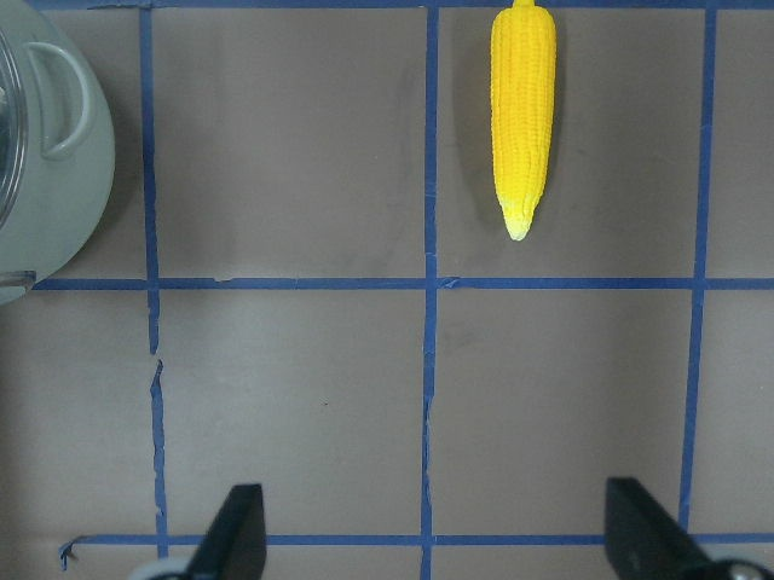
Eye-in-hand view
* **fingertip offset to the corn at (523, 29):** Right 3.5 inches, up 9.1 inches and forward 11.7 inches.
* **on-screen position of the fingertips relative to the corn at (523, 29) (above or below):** Below.
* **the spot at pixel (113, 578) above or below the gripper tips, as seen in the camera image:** Below.
